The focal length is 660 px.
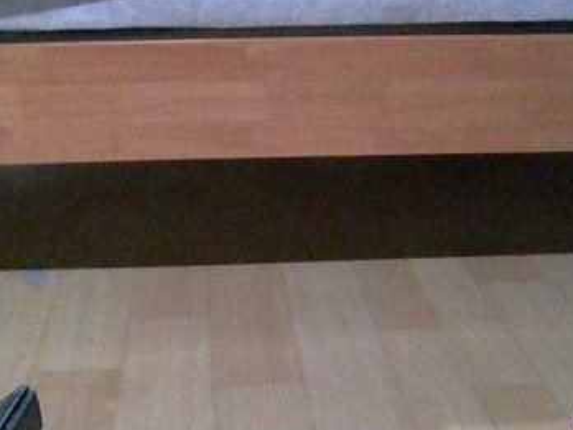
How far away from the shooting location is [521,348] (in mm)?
980

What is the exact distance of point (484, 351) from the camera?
970 millimetres

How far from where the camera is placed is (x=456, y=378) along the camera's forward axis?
91.9cm

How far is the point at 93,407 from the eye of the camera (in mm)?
842

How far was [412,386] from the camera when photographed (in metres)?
0.90

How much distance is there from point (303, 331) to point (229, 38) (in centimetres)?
44.1

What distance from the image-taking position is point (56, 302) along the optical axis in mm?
1042

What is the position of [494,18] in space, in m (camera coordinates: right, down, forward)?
(0.279, -0.262, 0.918)

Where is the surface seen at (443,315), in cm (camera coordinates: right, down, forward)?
(24.8, 16.0, 104.4)

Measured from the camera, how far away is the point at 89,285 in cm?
108.7

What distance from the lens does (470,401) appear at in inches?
34.62

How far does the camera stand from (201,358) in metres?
0.94

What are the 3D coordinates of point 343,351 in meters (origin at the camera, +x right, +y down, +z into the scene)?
(0.083, 0.202, 0.962)
